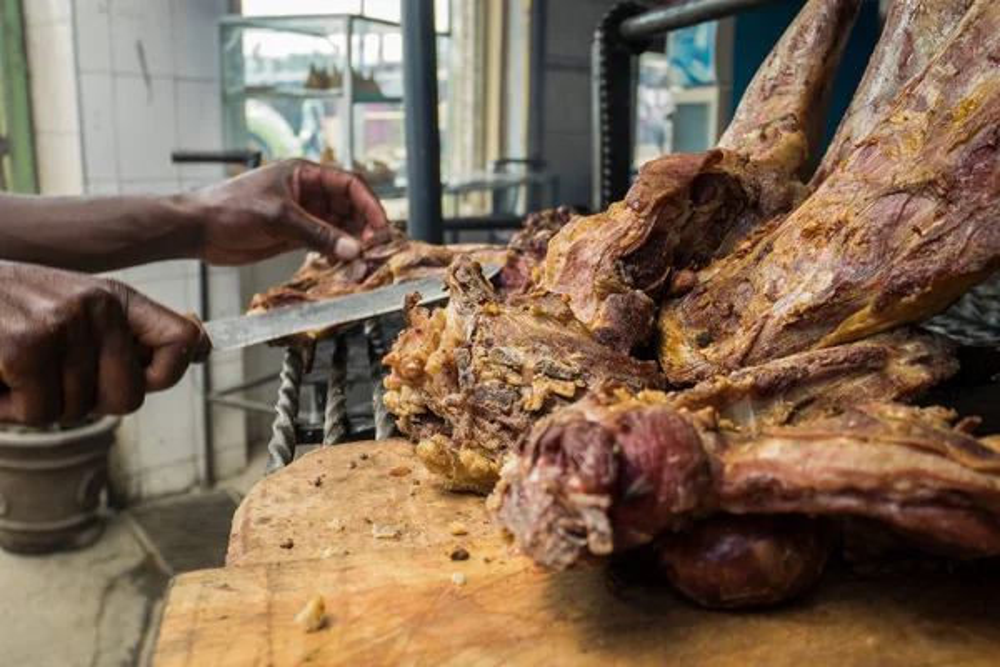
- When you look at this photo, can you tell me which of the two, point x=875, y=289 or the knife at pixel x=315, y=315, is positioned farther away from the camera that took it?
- Looks like the knife at pixel x=315, y=315.
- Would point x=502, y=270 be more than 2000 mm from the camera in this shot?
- nope
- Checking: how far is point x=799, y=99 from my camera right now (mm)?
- Its depth is about 924 mm.
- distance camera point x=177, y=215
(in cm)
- About 116.8 cm from the camera.
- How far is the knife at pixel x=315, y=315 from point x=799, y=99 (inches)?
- Looks like 14.6 in.
